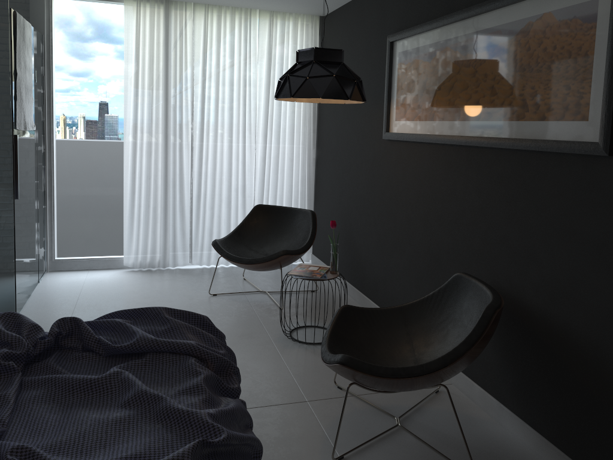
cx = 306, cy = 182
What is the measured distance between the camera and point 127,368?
1.78 metres

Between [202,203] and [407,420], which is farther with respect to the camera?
[202,203]

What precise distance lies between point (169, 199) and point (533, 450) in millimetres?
3681

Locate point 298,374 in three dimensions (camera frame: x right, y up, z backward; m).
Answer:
(-0.05, -1.09, -3.01)

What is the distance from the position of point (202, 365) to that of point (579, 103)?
176 centimetres

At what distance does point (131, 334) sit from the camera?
1.93 metres

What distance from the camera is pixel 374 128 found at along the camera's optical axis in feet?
13.2

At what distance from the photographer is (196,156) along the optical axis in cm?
506

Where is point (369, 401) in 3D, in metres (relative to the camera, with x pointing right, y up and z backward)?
(0.32, -1.13, -2.74)

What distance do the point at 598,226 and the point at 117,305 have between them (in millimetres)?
3316

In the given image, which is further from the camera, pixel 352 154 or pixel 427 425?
pixel 352 154

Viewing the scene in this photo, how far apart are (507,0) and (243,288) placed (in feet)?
10.2

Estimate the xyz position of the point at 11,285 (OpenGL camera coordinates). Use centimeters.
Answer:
(-203, -71, -365)

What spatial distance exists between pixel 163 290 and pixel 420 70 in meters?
2.71

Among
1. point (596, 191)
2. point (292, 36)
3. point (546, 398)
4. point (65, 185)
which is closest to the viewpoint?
point (596, 191)

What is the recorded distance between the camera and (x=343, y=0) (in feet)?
14.7

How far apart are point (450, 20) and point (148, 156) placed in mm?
3042

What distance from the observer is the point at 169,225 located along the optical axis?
16.6 ft

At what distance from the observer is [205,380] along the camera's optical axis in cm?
172

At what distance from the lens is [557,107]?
7.30 ft

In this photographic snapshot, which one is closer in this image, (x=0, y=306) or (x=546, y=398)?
(x=546, y=398)

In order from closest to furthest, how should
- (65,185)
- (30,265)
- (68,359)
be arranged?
(68,359) → (30,265) → (65,185)

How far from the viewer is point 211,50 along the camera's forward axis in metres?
4.94
